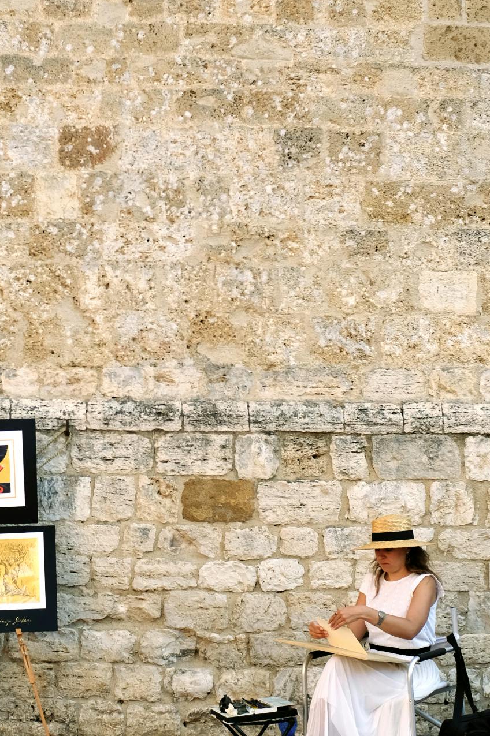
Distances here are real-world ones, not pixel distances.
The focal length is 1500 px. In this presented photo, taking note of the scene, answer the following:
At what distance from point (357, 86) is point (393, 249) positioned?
878 millimetres

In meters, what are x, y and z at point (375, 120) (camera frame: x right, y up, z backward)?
(0.69, 1.31, -7.96)

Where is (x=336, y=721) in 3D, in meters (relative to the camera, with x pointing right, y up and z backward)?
(0.41, -1.62, -7.07)

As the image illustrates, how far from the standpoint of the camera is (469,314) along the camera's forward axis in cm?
807

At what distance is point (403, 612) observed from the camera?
287 inches

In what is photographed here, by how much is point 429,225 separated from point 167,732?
298cm

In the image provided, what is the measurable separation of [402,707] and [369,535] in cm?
112

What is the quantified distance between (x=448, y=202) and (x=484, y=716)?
103 inches

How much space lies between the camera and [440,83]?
800 cm

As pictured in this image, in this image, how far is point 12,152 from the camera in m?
7.73

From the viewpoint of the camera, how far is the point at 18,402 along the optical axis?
7776mm

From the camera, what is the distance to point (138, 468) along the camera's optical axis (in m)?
7.82

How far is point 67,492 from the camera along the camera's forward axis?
778 centimetres

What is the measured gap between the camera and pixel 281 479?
7910 millimetres

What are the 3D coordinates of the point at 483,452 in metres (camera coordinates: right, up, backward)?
(1.24, -0.44, -8.04)

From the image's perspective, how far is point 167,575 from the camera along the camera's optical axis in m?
7.84

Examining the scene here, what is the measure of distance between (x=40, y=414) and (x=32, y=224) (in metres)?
0.99

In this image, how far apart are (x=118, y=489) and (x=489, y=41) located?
308cm
